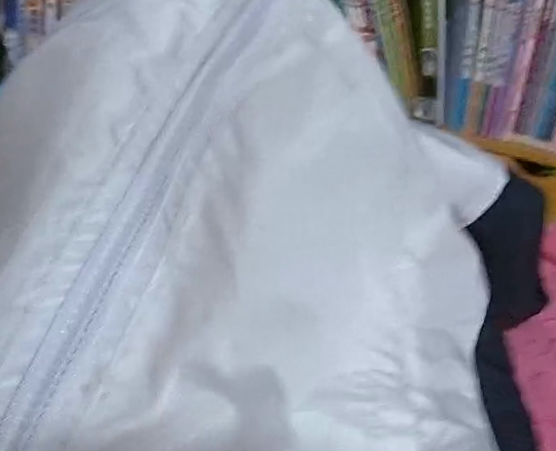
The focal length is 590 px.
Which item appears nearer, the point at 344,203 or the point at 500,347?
the point at 344,203

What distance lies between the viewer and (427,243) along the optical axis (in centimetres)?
29.6

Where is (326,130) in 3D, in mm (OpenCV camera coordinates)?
(22, -44, 272)

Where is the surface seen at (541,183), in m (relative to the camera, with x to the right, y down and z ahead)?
(0.302, -0.058, 0.640)

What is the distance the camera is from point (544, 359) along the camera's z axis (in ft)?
1.148

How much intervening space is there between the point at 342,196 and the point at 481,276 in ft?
0.341

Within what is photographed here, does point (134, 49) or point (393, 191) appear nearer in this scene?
point (134, 49)

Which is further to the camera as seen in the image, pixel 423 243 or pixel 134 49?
pixel 423 243

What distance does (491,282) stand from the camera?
0.343 metres

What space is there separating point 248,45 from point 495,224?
0.570 feet

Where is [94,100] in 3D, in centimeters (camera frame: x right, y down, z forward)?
(-6.8, -4.9, 21.5)

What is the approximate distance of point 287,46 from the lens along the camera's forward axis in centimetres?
27.1

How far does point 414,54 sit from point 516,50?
0.120 metres

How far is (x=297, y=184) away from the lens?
25.8 centimetres

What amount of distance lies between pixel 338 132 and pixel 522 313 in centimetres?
19.6

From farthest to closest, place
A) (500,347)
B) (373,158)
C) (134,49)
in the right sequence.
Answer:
(500,347) > (373,158) > (134,49)

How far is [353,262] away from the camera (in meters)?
0.268

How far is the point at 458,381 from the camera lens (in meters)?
0.275

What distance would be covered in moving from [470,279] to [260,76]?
15.4cm

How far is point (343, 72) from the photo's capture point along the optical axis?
283 mm

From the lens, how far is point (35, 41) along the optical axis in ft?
1.962

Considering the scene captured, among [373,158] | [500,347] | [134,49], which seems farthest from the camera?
[500,347]

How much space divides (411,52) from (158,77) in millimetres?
506
